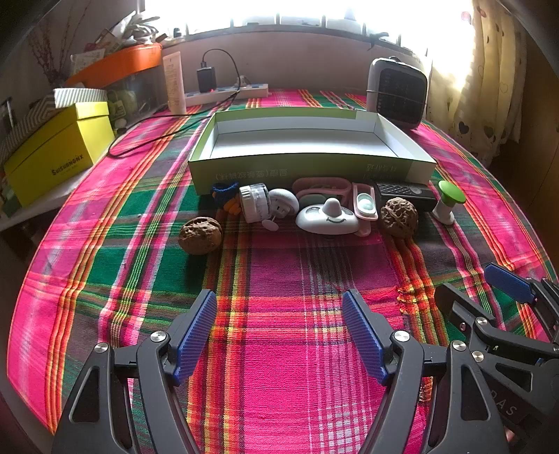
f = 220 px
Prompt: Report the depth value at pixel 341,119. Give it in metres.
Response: 0.271 m

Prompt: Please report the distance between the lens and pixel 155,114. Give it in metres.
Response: 0.428 m

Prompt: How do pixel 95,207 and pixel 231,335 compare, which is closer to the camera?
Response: pixel 231,335

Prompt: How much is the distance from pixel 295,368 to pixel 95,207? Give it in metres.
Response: 0.260 m

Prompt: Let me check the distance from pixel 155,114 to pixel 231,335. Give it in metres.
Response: 0.578 m

